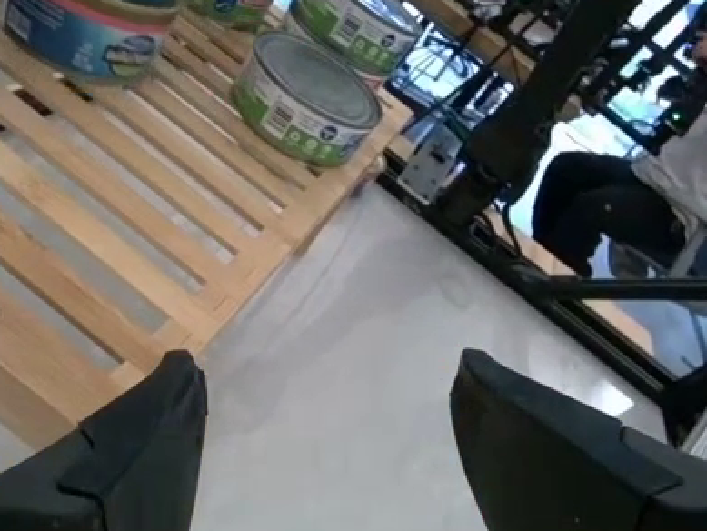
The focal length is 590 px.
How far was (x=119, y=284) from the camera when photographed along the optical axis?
0.209 metres

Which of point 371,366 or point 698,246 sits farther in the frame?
point 698,246

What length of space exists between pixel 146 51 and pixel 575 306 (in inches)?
25.46

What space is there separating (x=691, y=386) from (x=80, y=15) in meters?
0.765

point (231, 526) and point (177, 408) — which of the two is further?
point (231, 526)

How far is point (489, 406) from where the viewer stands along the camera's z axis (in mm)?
92

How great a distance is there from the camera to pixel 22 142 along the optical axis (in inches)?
9.02

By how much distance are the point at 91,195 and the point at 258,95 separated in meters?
0.121

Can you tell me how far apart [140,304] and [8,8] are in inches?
6.09

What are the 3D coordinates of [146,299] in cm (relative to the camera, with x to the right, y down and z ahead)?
(-7.4, 1.2, 20.3)

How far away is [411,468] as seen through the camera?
45.8 centimetres

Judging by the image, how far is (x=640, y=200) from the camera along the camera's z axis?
208.6 centimetres

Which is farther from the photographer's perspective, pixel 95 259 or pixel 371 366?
pixel 371 366

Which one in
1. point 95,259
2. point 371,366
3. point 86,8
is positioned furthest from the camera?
point 371,366

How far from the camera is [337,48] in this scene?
37.5 cm

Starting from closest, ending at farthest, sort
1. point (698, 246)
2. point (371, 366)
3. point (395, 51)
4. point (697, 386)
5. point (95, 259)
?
point (95, 259), point (395, 51), point (371, 366), point (697, 386), point (698, 246)

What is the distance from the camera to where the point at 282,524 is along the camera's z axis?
0.360 meters

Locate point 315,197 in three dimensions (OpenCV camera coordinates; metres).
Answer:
(-0.021, -0.036, 0.313)

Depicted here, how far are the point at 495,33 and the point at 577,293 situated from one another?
1324 millimetres

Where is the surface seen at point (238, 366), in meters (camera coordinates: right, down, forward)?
(-0.085, 0.075, 0.426)

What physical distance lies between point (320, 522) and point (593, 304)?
563 mm

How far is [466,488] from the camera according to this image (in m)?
0.479

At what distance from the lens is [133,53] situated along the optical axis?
26.8 cm
